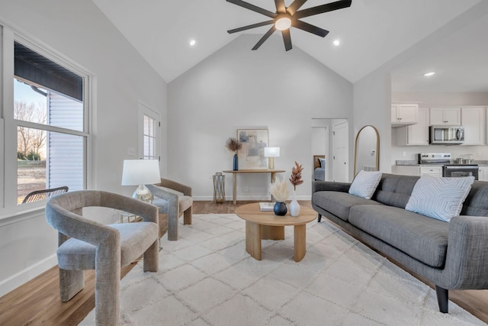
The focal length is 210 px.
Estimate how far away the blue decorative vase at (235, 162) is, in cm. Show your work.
Opposite edges: (235, 153), (235, 170)
Physical span ~ 38.5 cm
Span in pixels = 170 - 153 = 17 px
Distance = focal length * physical span / span in pixels = 210 * 38.5 / 17 = 475.6 cm
